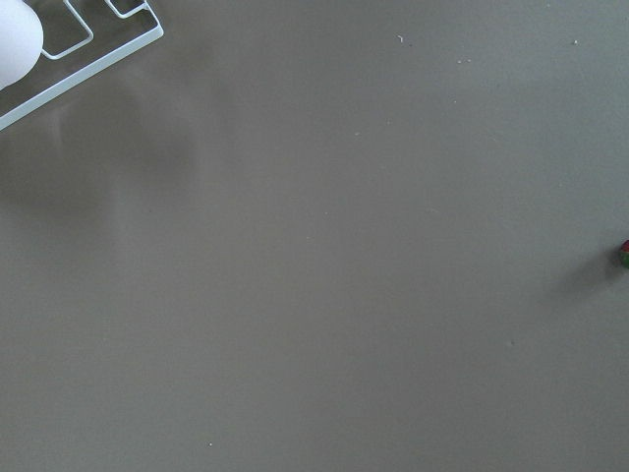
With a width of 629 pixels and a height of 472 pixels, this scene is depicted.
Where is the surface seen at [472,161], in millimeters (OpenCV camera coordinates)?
(148, -72, 430)

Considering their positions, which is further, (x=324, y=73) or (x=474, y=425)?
(x=324, y=73)

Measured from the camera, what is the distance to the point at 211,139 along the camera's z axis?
41.9 cm

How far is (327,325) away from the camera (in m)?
0.404

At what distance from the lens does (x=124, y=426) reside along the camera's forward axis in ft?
1.264

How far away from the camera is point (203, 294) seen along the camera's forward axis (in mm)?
402

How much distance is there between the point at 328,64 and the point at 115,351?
32.3cm

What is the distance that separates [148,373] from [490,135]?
0.378 meters

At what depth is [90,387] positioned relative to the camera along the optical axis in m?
0.387

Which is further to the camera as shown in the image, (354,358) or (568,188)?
(568,188)

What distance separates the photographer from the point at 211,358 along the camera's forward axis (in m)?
0.396

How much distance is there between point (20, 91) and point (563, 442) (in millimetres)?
577

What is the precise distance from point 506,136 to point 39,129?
431mm

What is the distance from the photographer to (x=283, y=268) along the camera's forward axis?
1.340ft

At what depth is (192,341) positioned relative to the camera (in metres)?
0.397

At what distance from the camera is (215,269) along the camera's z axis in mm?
405

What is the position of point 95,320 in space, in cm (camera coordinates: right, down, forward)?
(-18.9, 7.0, 39.4)

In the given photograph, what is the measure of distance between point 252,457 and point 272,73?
34.4 cm

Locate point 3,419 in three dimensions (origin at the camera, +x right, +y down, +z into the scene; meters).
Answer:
(-0.261, 0.152, 0.381)

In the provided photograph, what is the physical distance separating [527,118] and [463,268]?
159 mm

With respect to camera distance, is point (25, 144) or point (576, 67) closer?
point (25, 144)
